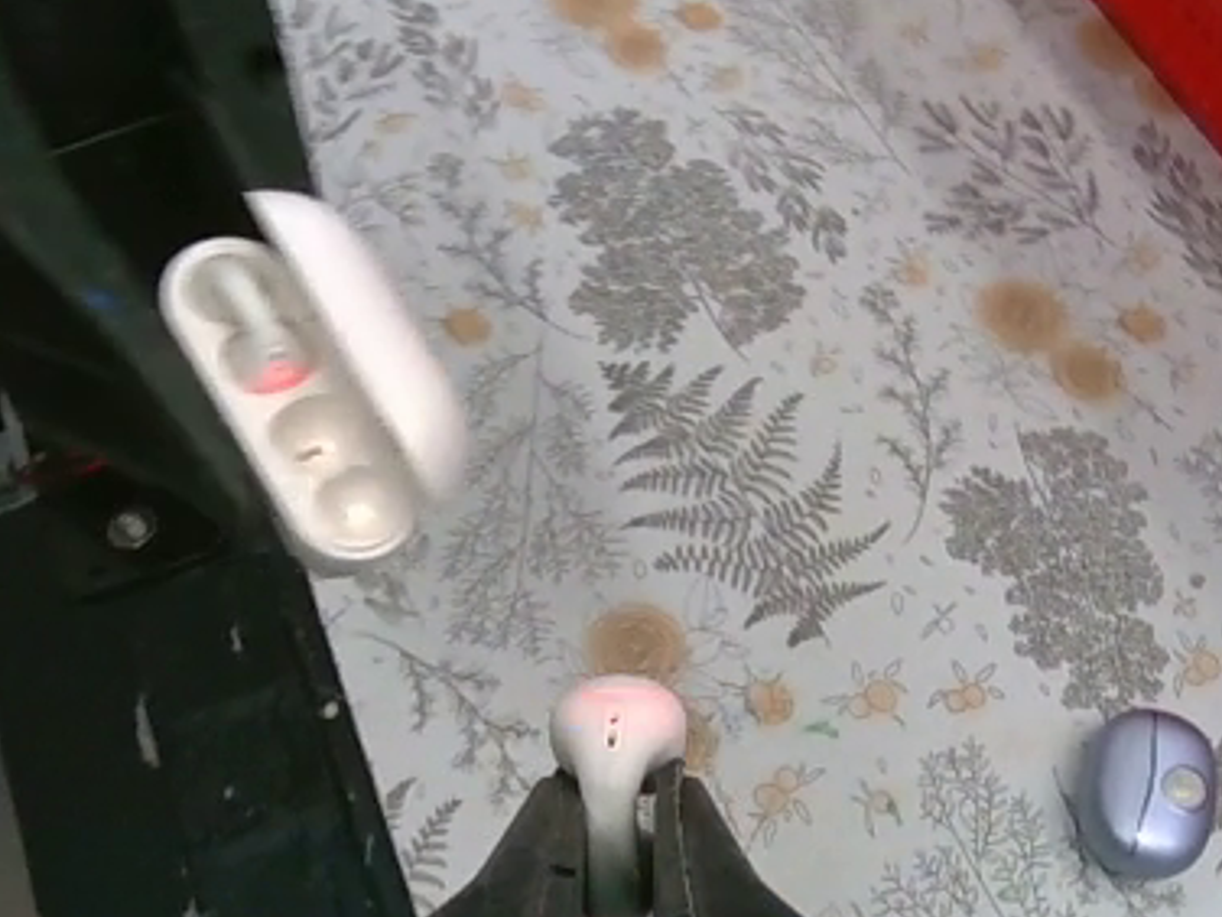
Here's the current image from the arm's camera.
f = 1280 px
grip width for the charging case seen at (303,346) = 37 mm
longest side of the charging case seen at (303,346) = 62 mm
